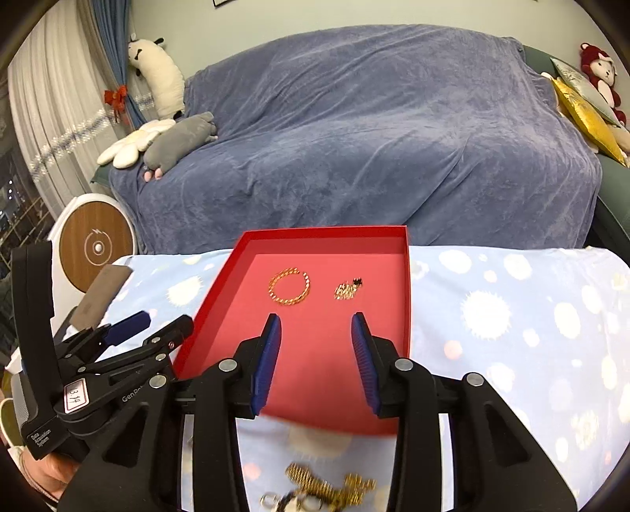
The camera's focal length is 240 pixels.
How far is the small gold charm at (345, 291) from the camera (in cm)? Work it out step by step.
Real span: about 3.5 cm
Opposite edges: (334, 295), (360, 286)
Span in the image = sqrt((360 - 334)^2 + (295 - 286)^2) = 28 px
Distance = focal length * real span / span in the image = 240 * 3.5 / 28 = 30.0 cm
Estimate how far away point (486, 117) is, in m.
0.640
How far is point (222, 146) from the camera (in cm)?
94.6
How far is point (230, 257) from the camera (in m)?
0.329
